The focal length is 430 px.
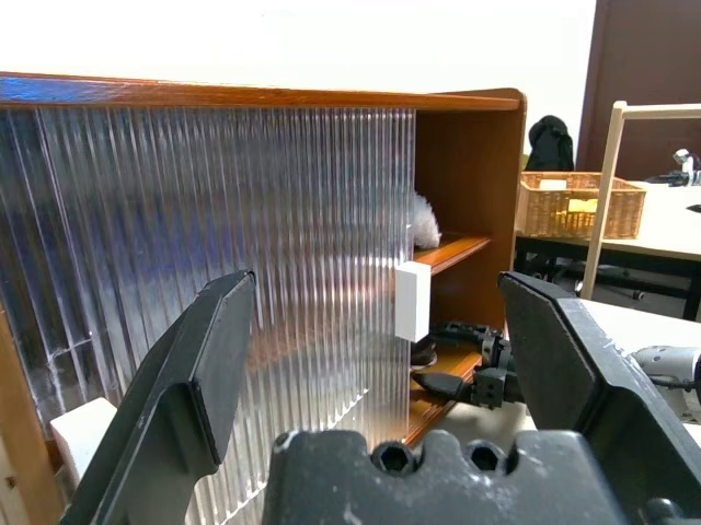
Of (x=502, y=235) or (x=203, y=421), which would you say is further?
(x=502, y=235)

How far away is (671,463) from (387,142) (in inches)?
10.67

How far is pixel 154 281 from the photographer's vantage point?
186 mm

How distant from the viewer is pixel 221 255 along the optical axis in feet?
0.70

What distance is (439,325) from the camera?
499mm

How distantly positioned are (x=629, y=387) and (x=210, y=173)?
0.603ft

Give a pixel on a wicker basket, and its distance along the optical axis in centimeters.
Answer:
(574, 202), 98.2 centimeters

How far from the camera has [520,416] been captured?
0.44 m

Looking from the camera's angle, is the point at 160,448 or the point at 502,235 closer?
the point at 160,448

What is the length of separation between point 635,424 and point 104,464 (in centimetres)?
7.9

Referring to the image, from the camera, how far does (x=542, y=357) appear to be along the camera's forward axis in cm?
8.7

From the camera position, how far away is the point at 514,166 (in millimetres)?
478

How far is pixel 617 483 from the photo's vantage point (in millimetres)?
68

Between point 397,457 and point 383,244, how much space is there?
264mm

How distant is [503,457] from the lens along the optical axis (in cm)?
6.2

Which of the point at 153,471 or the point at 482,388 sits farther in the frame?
the point at 482,388

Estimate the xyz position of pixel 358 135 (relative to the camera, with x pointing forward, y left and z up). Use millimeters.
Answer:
(281, -5, 84)

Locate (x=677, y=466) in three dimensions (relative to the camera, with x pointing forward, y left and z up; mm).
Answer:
(60, -46, -29)
